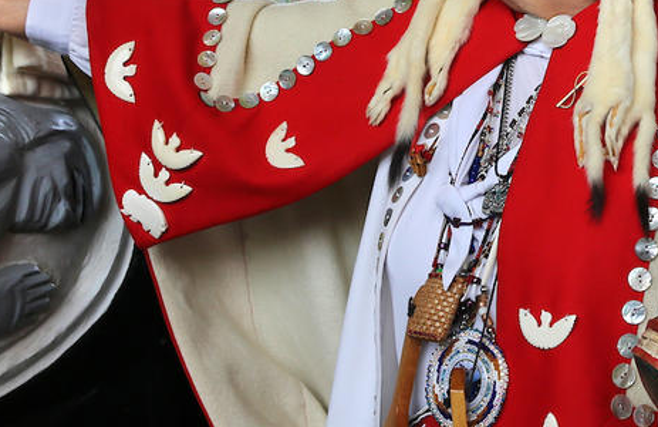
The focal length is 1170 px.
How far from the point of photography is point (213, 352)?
1.70 m

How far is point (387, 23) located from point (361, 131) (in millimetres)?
170

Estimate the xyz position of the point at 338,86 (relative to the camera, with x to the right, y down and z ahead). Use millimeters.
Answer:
(14, -172, 1571)

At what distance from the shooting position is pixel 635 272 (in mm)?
1297

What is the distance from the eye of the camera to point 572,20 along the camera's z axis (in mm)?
1479

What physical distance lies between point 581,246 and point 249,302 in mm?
619

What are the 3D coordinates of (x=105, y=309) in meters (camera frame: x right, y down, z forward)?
(-0.30, 0.13, 1.61)

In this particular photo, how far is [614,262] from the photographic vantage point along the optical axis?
4.31 feet

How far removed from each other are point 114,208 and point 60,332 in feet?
0.61

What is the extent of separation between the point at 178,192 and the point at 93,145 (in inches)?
5.8

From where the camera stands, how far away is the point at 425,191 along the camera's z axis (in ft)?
5.03

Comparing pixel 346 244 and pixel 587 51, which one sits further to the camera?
pixel 346 244

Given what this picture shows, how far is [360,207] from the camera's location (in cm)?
178

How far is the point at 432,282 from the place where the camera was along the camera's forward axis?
1.47 m

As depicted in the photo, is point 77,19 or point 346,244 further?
point 346,244

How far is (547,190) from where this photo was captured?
4.52ft

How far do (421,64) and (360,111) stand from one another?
0.34 feet

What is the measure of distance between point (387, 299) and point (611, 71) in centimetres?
43

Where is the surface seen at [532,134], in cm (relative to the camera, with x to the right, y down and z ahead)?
(25, -10, 144)

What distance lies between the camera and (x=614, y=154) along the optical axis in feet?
4.33
